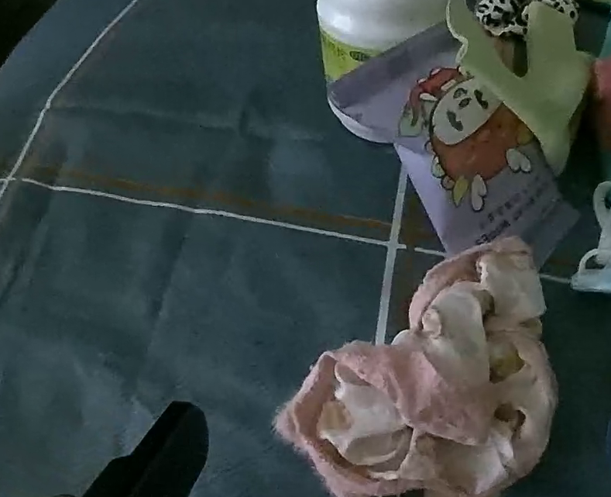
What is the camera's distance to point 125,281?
0.19 meters

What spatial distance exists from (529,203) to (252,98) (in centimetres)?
14.0

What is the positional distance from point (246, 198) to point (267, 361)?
71 mm

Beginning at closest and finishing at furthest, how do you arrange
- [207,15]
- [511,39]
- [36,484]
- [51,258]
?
[36,484], [51,258], [511,39], [207,15]

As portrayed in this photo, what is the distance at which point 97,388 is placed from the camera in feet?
0.54

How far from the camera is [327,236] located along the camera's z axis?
0.603ft

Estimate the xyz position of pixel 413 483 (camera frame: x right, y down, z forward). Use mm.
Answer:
(28, 66, 121)

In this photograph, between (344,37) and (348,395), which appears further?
(344,37)

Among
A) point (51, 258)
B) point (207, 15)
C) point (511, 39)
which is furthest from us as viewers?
point (207, 15)

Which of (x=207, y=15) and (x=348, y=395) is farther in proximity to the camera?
(x=207, y=15)

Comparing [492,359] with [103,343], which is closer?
[492,359]

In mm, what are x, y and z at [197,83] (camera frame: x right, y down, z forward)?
(-59, -85, 236)

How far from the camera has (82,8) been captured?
309 millimetres

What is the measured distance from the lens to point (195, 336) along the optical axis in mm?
171

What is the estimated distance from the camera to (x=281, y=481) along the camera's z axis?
0.463ft

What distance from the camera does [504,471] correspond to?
113 mm

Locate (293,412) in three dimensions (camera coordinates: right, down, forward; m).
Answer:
(-0.005, 0.047, 0.133)

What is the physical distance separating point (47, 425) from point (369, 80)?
0.569 feet

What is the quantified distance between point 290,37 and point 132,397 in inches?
7.68

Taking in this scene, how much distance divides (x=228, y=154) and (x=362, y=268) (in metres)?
0.08

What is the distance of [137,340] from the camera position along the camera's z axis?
6.79 inches

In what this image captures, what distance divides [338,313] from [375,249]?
1.15 inches

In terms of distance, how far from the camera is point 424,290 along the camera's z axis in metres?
0.14
